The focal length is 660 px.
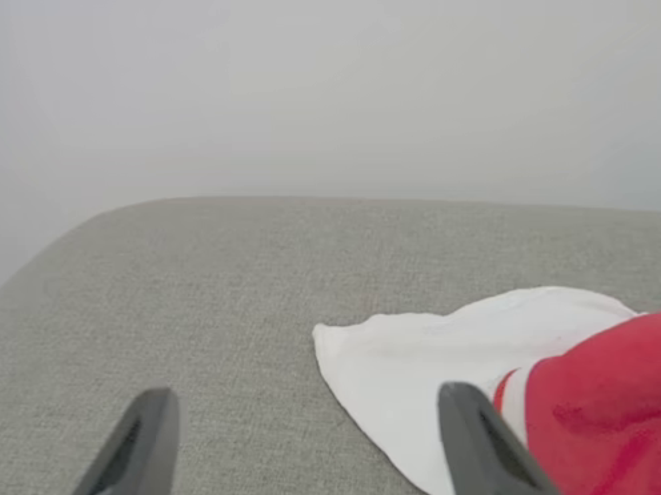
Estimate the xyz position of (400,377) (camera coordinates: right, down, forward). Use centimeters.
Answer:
(3.1, 5.9, 29.5)

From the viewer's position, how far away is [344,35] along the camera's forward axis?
0.565 meters

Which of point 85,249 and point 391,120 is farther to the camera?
point 391,120

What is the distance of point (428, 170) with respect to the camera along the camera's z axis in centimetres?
61.2

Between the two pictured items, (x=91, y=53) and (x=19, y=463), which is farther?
(x=91, y=53)

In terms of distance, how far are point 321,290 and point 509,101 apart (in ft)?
0.961

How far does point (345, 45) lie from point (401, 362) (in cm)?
34.4

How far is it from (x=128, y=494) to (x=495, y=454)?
0.155 ft

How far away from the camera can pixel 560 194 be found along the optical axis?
60.3 centimetres

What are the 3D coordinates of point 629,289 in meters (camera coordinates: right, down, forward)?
(0.155, 0.022, 0.347)

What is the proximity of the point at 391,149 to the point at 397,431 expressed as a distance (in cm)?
38.1

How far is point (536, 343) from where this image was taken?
29.7cm

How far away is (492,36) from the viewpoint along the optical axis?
1.797ft

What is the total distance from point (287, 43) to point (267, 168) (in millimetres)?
117

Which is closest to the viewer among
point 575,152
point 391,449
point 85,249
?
point 391,449

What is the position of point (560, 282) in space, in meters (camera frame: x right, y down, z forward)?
(0.122, 0.019, 0.356)

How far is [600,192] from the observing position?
59.6 centimetres

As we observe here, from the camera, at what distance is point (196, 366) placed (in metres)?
0.319

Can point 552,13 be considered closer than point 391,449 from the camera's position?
No

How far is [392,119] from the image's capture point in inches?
23.40

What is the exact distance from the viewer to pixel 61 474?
0.267 metres

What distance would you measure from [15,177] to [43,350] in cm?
38.8

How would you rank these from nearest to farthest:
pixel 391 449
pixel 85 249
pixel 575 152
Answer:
pixel 391 449 < pixel 85 249 < pixel 575 152
